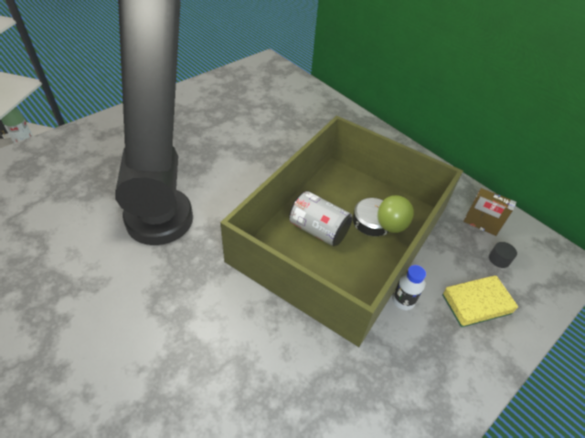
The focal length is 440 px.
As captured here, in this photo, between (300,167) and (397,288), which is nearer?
(397,288)

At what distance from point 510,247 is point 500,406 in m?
0.32

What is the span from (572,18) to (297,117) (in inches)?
25.52

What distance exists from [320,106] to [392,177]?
345mm

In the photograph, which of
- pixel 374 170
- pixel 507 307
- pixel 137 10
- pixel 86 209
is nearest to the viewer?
pixel 137 10

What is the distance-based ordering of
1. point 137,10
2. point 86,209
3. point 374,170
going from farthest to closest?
point 374,170 → point 86,209 → point 137,10

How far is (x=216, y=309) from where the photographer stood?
77.8 cm

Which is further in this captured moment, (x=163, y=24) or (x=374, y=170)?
(x=374, y=170)

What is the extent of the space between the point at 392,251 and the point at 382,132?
0.40 meters

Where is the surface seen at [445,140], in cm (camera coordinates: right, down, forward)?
(46.3, -23.6, 131.7)

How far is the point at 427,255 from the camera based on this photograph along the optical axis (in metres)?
0.89

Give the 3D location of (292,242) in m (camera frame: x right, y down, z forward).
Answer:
(-0.001, 0.047, 0.885)

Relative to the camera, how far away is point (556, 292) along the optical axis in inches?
33.29

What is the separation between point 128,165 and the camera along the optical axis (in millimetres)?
756

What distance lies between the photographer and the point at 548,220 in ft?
3.88

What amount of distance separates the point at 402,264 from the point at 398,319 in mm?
127

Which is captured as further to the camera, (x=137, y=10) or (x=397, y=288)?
(x=397, y=288)

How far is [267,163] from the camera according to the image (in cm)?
104.1

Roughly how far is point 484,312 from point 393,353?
18.4cm

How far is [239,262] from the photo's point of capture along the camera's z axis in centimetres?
80.8

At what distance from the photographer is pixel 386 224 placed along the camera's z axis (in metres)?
0.84

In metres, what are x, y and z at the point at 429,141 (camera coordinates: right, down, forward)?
(0.429, -0.242, 1.366)

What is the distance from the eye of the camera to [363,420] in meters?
0.67
